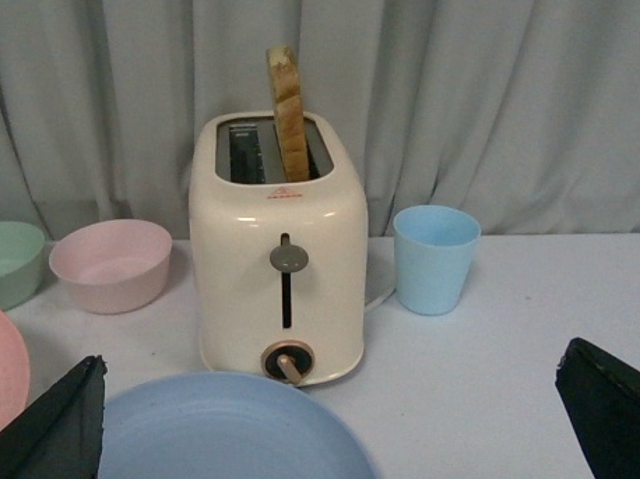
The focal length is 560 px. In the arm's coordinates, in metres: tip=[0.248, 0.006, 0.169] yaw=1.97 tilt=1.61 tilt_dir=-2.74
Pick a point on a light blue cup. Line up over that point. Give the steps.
Light blue cup: pixel (436, 259)
Going straight down, the gripper lands: below the image
Error right in the image ≈ 0.133 m
Error up in the image ≈ 0.333 m
Image right, in the arm's axes = (cos(yaw), sin(yaw)) = (cos(1.97), sin(1.97)) = (-0.389, 0.921)
Image up, in the arm's axes = (-sin(yaw), cos(yaw)) = (-0.921, -0.389)
Move = error right × image right + error up × image up = 0.133 × (-0.389, 0.921) + 0.333 × (-0.921, -0.389) = (-0.358, -0.007) m
Target = tip + move = (0.248, 0.006) + (-0.358, -0.007) = (-0.110, -0.001) m
Distance to move = √((-0.358)² + (-0.007)²) = 0.358 m
Already lined up (within 0.02 m)? 0.358 ≥ 0.02, so no
